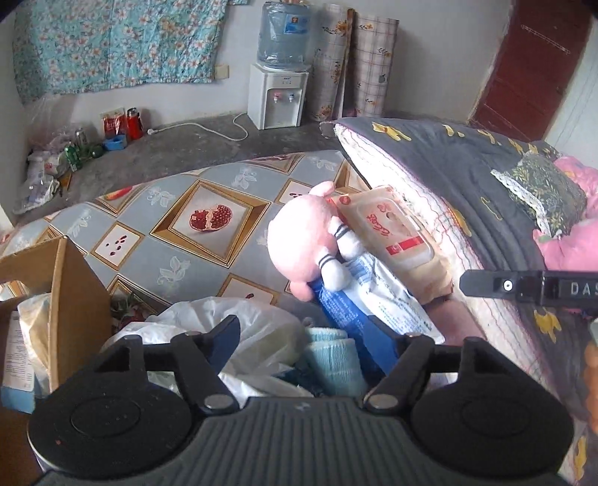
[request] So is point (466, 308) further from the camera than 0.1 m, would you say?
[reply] yep
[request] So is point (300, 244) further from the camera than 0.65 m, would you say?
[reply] nope
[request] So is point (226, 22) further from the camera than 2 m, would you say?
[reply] nope
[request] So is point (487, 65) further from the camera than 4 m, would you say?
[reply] nope
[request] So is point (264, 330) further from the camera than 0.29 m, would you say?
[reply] nope
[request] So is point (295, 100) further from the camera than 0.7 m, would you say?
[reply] yep
